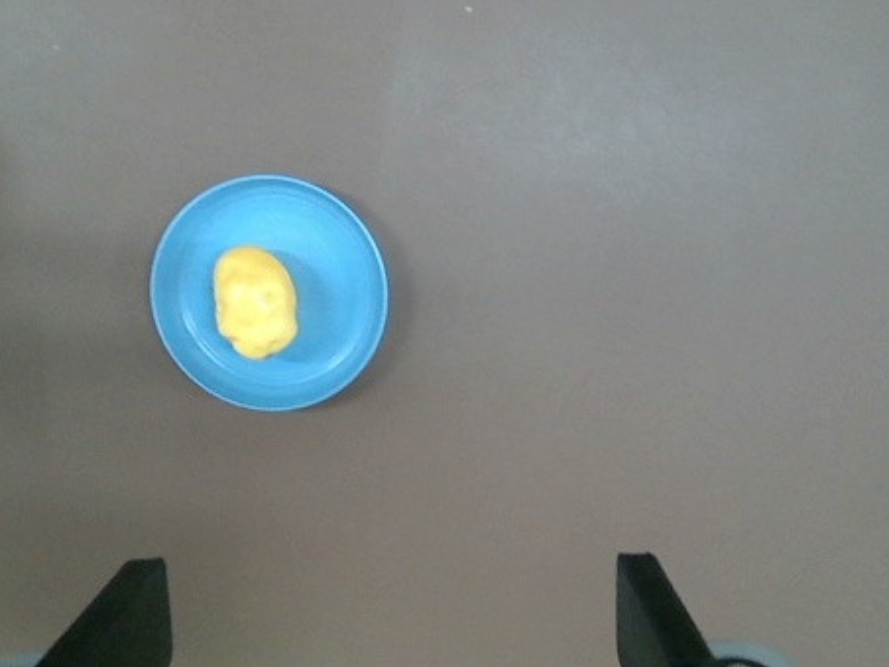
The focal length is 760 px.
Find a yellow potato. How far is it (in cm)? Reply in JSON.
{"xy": [256, 300], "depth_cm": 60.1}
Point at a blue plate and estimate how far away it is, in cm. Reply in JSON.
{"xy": [292, 219], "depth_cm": 63.7}
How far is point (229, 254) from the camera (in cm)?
61.4
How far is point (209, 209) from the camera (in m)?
0.632
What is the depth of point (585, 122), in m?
0.628
